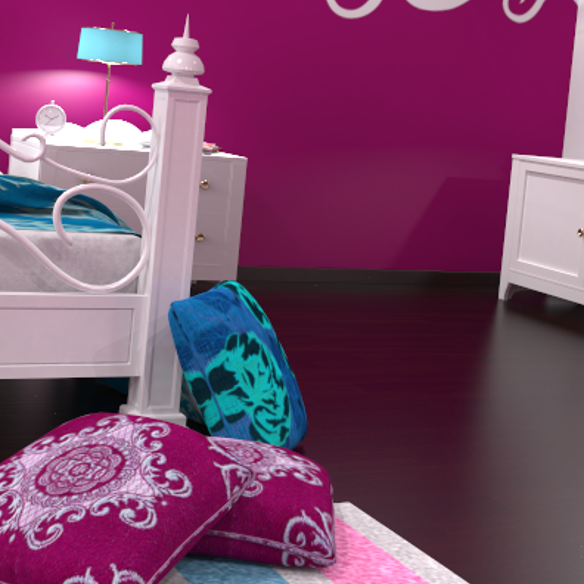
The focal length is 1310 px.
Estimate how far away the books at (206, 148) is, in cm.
481.7
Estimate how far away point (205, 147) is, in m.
4.80
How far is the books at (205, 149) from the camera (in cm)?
480.8
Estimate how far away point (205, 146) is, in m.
4.80
